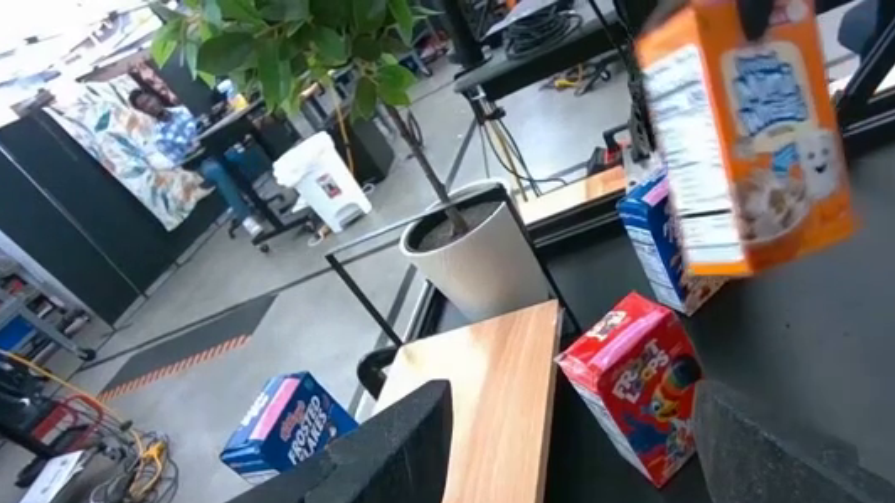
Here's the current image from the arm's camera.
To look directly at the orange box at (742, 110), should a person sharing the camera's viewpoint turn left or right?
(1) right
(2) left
1
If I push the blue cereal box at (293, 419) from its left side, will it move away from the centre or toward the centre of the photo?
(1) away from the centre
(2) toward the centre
2
